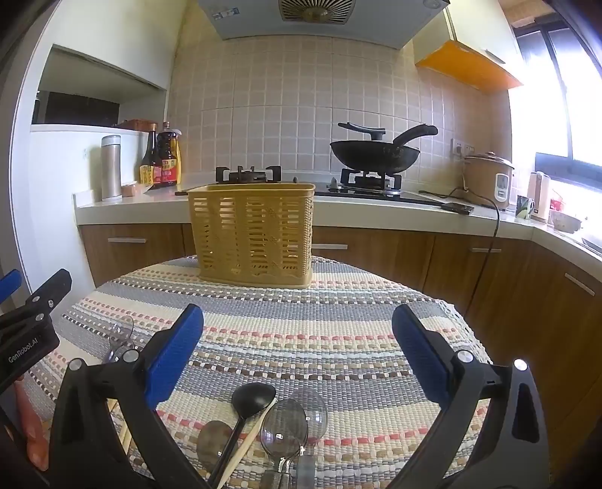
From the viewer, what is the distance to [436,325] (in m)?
0.246

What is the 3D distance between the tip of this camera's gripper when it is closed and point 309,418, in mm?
106

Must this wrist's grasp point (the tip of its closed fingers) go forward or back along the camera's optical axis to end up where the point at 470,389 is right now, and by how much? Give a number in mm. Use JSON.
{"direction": "back", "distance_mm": 84}

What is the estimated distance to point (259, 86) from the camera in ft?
2.837

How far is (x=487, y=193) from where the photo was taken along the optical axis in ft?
2.493

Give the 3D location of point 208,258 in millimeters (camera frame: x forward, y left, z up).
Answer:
(341, 142, -23)

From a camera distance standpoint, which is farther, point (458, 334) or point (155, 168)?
point (155, 168)

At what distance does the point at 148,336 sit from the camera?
21.8 cm

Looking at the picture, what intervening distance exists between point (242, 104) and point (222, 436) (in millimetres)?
1116

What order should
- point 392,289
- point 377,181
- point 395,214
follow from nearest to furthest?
point 392,289 → point 395,214 → point 377,181

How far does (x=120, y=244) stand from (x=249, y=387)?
54.5 cm

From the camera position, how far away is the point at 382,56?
0.804 metres

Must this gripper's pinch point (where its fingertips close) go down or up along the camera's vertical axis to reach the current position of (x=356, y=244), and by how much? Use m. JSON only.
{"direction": "up", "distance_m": 0.036}

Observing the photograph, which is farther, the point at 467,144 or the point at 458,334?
the point at 467,144

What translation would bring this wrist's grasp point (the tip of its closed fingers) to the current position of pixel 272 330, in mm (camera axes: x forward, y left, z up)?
(124, 33, -64)

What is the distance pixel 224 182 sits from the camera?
27.99 inches

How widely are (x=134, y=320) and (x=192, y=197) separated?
19.4 centimetres

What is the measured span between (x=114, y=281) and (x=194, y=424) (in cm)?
32.5

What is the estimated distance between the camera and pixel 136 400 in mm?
43

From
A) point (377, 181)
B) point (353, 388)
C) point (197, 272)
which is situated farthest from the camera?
point (377, 181)

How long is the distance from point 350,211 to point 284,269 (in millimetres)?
202

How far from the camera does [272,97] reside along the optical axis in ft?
2.909

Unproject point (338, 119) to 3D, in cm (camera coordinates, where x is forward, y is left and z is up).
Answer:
(92.5, -17.5, 56.1)

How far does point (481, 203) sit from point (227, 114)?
3.998ft

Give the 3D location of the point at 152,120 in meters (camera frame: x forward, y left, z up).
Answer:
(0.854, 0.729, 0.612)

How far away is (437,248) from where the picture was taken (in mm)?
503

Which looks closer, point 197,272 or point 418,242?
point 197,272
